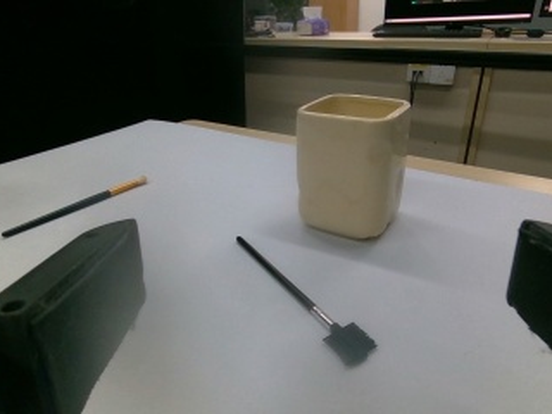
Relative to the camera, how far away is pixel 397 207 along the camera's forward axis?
0.353 m

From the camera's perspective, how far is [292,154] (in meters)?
0.532

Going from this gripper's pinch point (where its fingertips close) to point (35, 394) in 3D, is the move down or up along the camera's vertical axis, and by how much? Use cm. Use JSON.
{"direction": "down", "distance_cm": 1.9}

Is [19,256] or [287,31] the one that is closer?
[19,256]

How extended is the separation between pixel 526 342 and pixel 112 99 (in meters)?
1.510

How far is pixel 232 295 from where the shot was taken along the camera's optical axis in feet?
0.906

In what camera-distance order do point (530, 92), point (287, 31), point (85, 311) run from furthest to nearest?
point (287, 31), point (530, 92), point (85, 311)

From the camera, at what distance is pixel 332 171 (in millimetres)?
305

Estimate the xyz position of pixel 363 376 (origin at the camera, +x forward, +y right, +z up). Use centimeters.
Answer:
(20.9, 5.0, -9.6)

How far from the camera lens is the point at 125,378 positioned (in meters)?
0.217

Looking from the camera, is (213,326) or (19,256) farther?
(19,256)

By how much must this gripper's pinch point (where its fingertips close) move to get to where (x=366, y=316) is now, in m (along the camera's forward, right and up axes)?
(0.138, 0.048, -0.066)

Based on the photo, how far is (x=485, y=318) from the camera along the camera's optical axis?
0.793 feet

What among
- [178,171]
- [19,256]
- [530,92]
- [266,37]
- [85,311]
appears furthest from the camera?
[266,37]

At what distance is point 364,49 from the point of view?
1120 mm

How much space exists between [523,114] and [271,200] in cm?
128.6

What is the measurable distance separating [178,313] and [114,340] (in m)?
0.197

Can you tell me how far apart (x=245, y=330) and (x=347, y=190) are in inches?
5.34

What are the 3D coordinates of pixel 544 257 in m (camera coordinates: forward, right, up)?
(0.072, 0.054, -0.010)

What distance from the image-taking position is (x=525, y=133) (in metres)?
1.303

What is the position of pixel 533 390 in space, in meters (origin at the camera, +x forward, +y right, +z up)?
(0.194, 0.139, -0.099)

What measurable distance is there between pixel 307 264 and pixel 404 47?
3.294ft

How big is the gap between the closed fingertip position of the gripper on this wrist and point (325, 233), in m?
0.235

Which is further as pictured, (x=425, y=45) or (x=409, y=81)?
(x=409, y=81)

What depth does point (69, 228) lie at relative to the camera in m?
0.375

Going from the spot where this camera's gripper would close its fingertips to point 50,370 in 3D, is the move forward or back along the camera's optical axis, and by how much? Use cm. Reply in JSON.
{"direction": "back", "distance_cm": 5.5}

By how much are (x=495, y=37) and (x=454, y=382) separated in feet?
5.185
